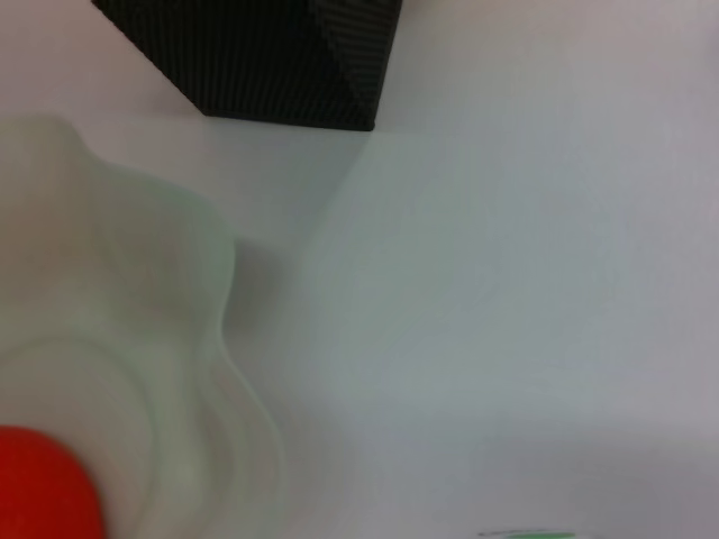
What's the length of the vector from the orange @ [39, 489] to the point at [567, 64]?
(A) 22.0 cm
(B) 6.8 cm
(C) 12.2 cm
(A)
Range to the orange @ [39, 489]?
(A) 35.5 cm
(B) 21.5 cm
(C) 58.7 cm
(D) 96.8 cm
(B)
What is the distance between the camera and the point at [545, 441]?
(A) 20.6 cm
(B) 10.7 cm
(A)
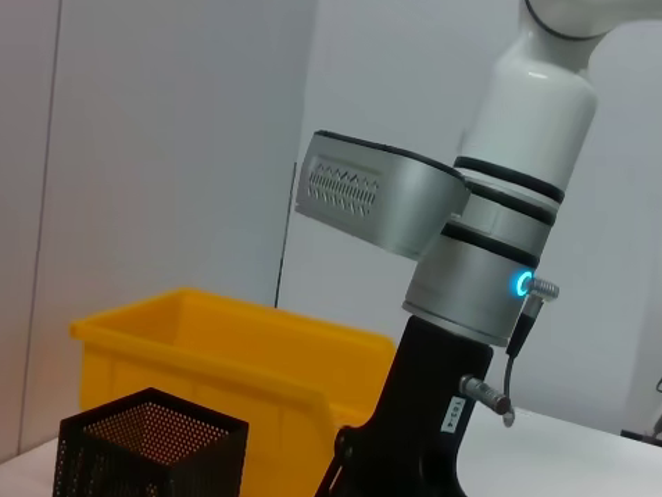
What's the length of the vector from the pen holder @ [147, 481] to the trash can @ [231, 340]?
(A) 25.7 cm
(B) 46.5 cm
(A)
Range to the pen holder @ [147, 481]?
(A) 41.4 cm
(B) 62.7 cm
(A)
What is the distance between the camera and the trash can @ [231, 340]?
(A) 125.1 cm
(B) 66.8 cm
(B)
